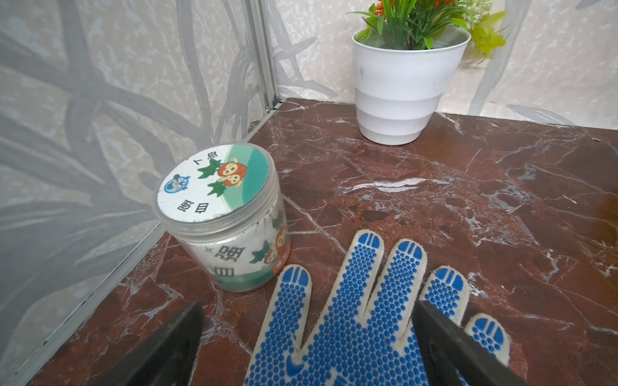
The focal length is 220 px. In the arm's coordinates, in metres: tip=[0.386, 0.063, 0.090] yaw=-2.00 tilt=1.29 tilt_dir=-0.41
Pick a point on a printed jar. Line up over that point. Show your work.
Printed jar: pixel (217, 187)
Going straight down, the gripper lands at: (314, 361)
Error right in the image ~ -0.057 m
Error up in the image ~ 0.074 m
Image right, in the arm's axes = (cos(yaw), sin(yaw)) = (cos(-2.00), sin(-2.00)) = (-0.416, -0.909)
Image up, in the arm's axes = (-sin(yaw), cos(yaw)) = (0.909, -0.416)
Move = error right * image right + error up * image up = -0.057 * (-0.416, -0.909) + 0.074 * (0.909, -0.416) = (0.091, 0.021) m
New position = tip + move = (0.386, 0.063) + (0.091, 0.021) = (0.477, 0.084) m
Length of the move = sqrt(0.091**2 + 0.021**2) = 0.093 m
Lined up already (within 0.02 m)? 0.093 >= 0.02, so no
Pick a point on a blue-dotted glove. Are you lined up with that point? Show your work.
Blue-dotted glove: pixel (351, 261)
Going straight down, the gripper lands at: (314, 361)
Error right in the image ~ 0.035 m
Error up in the image ~ 0.066 m
Image right, in the arm's axes = (cos(yaw), sin(yaw)) = (cos(-2.00), sin(-2.00)) = (-0.416, -0.909)
Image up, in the arm's axes = (-sin(yaw), cos(yaw)) = (0.909, -0.416)
Move = error right * image right + error up * image up = 0.035 * (-0.416, -0.909) + 0.066 * (0.909, -0.416) = (0.045, -0.059) m
New position = tip + move = (0.386, 0.063) + (0.045, -0.059) = (0.431, 0.004) m
Length of the move = sqrt(0.045**2 + (-0.059)**2) = 0.074 m
Lined up (within 0.02 m)? 0.074 >= 0.02, so no
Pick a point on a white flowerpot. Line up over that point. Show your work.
White flowerpot: pixel (397, 90)
Going straight down, the gripper lands at: (314, 361)
Error right in the image ~ 0.105 m
Error up in the image ~ 0.214 m
Image right, in the arm's axes = (cos(yaw), sin(yaw)) = (cos(-2.00), sin(-2.00)) = (-0.416, -0.909)
Image up, in the arm's axes = (-sin(yaw), cos(yaw)) = (0.909, -0.416)
Move = error right * image right + error up * image up = 0.105 * (-0.416, -0.909) + 0.214 * (0.909, -0.416) = (0.151, -0.184) m
New position = tip + move = (0.386, 0.063) + (0.151, -0.184) = (0.537, -0.121) m
Length of the move = sqrt(0.151**2 + (-0.184)**2) = 0.238 m
Lined up already (within 0.02 m)? 0.238 >= 0.02, so no
